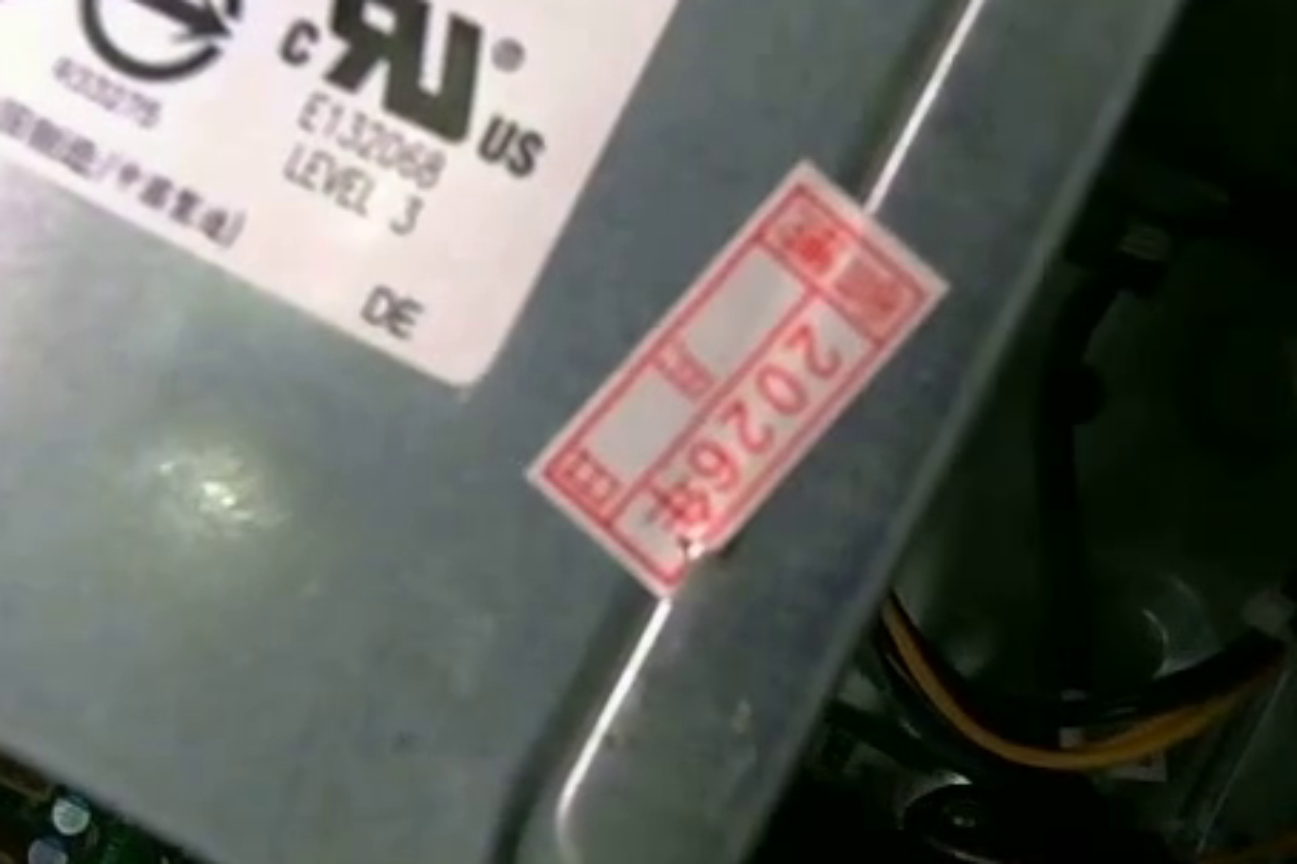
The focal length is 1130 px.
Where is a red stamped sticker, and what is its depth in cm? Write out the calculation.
Position in the image: (810, 300)
Opposite edges: (597, 540), (877, 225)
Span in the image = sqrt((877 - 597)^2 + (540 - 225)^2) = 421 px
Actual span ≈ 1.5 cm
Distance from the camera = focal length * actual span / span in the image = 1130 * 1.5 / 421 = 4.0 cm
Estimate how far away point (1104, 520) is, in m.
0.19
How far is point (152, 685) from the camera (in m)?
0.04
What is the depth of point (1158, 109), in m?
0.18
